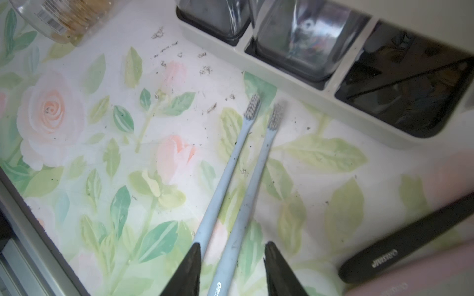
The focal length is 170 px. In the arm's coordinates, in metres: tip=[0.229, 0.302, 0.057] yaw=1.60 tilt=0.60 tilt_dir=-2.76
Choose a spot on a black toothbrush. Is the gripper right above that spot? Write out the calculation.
Black toothbrush: pixel (379, 256)
Spot straight below the gripper: (246, 224)
Error right in the image ≈ 0.093 m
Error up in the image ≈ -0.012 m
Image right, in the arm's axes = (cos(yaw), sin(yaw)) = (cos(1.60), sin(1.60)) = (-0.029, 1.000)
Image up, in the arm's axes = (-sin(yaw), cos(yaw)) = (-1.000, -0.029)
Move = error right * image right + error up * image up = 0.093 * (-0.029, 1.000) + (-0.012) * (-1.000, -0.029) = (0.009, 0.093) m
Target = tip + move = (0.229, 0.302) + (0.009, 0.093) = (0.238, 0.395) m
Distance to move = sqrt(0.009^2 + 0.093^2) = 0.093 m
Lined up (within 0.02 m)? 0.093 >= 0.02, so no
